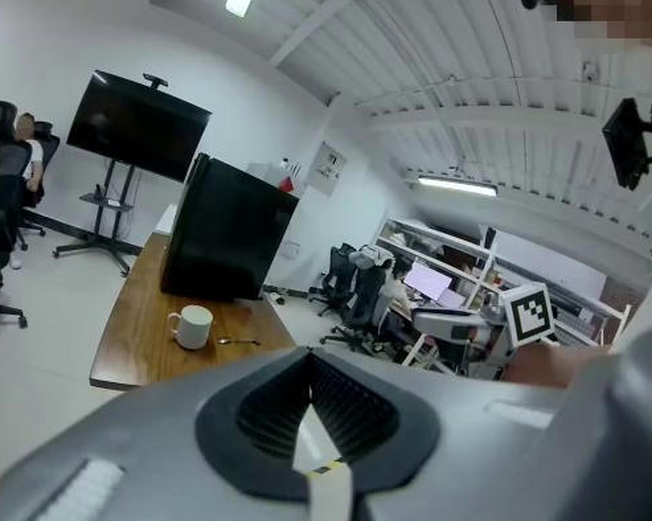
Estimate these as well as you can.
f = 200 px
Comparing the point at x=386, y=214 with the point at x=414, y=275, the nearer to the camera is the point at x=414, y=275.
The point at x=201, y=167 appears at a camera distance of 49 centimetres.
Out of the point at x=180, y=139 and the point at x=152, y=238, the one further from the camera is the point at x=180, y=139.
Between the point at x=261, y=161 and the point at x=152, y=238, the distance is 165 centimetres.
